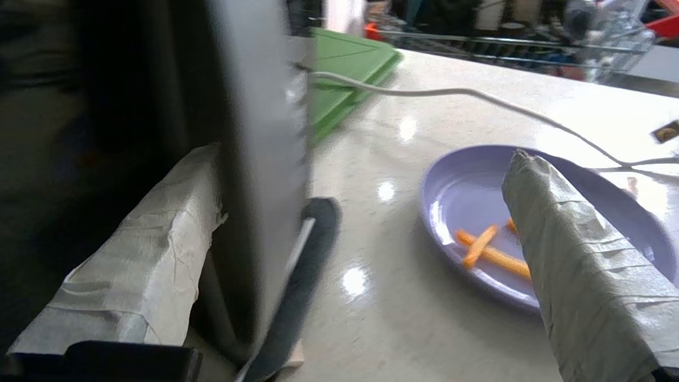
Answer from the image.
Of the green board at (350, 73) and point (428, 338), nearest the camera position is point (428, 338).
